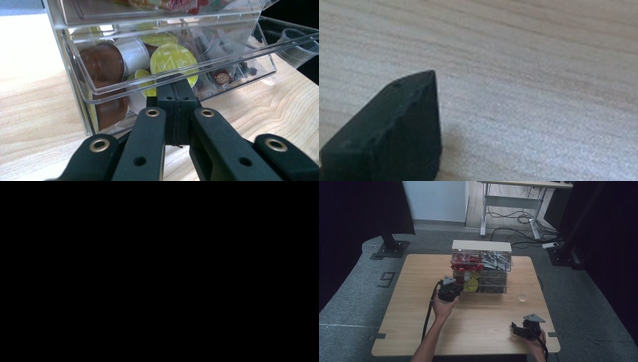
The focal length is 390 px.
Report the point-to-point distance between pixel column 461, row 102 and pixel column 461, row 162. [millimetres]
17 mm
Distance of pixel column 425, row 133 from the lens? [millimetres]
85 mm
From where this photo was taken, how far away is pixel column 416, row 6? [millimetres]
133 mm
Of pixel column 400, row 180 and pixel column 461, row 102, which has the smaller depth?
pixel column 400, row 180
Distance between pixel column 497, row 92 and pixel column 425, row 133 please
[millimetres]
34 mm
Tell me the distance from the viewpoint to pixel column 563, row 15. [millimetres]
123 mm
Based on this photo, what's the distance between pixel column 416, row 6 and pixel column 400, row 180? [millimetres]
73 mm
